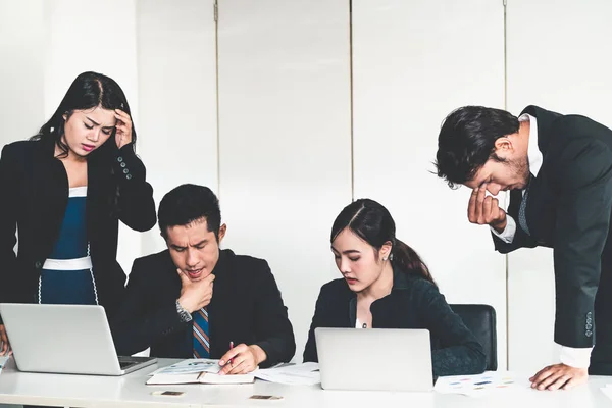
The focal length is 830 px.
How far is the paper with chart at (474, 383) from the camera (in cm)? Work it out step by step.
Opposite edges: (433, 389), (514, 379)
Actual size ≈ 21.0 cm
Apparent size = sqrt((514 - 433)^2 + (389 - 379)^2) = 82 px
Depth = focal length * actual size / apparent size = 830 * 21.0 / 82 = 212.6 cm
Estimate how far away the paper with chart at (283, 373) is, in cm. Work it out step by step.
Opposite edges: (254, 373), (320, 373)
Actual size ≈ 18.5 cm
Apparent size = 320 - 254 = 66 px
Depth = focal length * actual size / apparent size = 830 * 18.5 / 66 = 232.7 cm
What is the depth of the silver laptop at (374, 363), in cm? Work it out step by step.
Opposite edges: (317, 358), (431, 360)
Actual size ≈ 28.4 cm
Apparent size = sqrt((431 - 317)^2 + (360 - 358)^2) = 114 px
Depth = focal length * actual size / apparent size = 830 * 28.4 / 114 = 206.8 cm
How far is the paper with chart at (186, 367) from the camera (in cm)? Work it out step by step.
Opposite edges: (154, 371), (220, 369)
Actual size ≈ 19.0 cm
Apparent size = sqrt((220 - 154)^2 + (371 - 369)^2) = 66 px
Depth = focal length * actual size / apparent size = 830 * 19.0 / 66 = 238.9 cm
